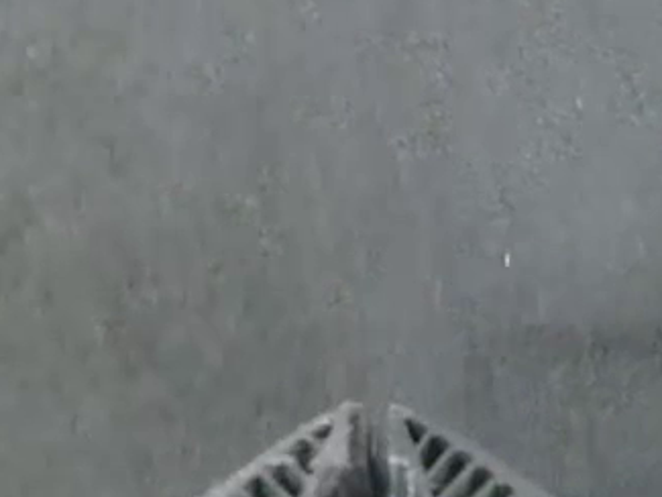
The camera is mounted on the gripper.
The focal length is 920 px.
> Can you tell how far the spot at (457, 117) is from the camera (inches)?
around 7.0 in
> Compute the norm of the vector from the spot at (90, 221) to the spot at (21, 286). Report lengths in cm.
around 1.7 cm
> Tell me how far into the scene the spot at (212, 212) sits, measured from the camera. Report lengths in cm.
around 17.6 cm
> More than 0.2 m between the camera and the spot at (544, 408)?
no
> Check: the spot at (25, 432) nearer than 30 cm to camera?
yes
